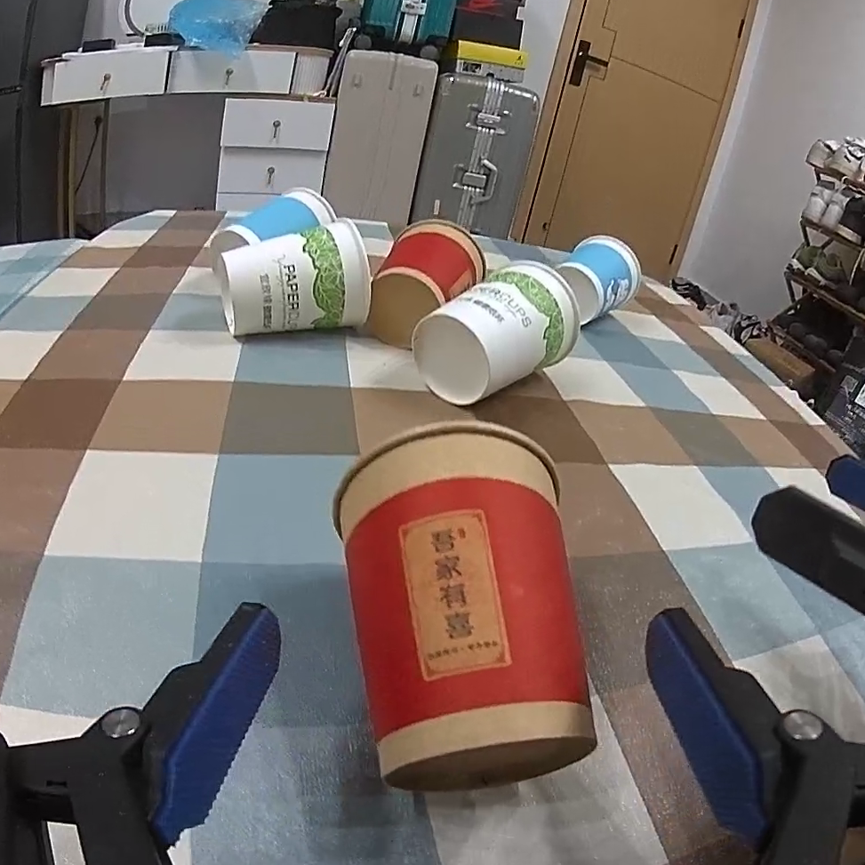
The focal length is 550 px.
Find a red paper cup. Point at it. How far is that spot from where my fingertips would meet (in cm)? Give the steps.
Where the fingertips would meet: at (462, 611), depth ≈ 13.1 cm
Red paper cup: at (448, 520), depth ≈ 12.6 cm
Forward = object depth - fingertip depth = 12.6 - 13.1 = -0.5 cm
Right of the fingertips ≈ -0.3 cm
Down from the fingertips ≈ -2.3 cm
Total distance = sqrt(forward^2 + right^2 + down^2) = sqrt((-0.5)^2 + (-0.3)^2 + (-2.3)^2) = 2.4 cm
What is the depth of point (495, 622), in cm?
11.6
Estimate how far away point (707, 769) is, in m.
0.08
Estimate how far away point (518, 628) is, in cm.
11.6
